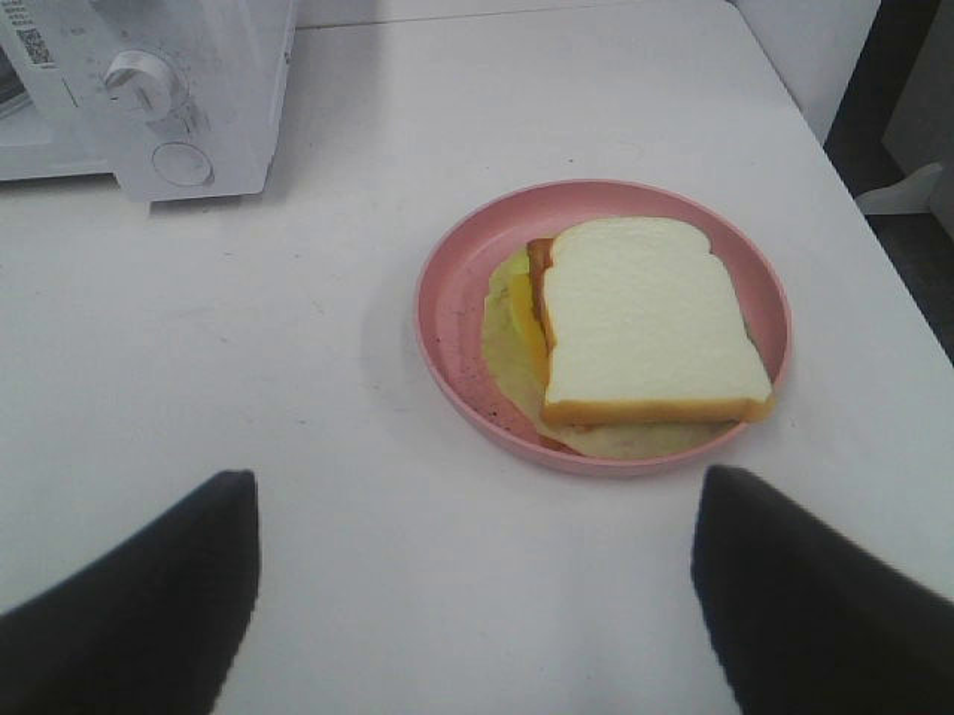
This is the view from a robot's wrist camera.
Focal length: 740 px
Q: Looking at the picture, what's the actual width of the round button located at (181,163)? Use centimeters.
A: roughly 3.5 centimeters
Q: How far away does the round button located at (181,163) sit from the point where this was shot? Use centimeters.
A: roughly 48.8 centimeters
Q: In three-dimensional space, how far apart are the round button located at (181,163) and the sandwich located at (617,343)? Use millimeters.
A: roughly 308 millimeters
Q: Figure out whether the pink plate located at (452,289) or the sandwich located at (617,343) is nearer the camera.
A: the sandwich
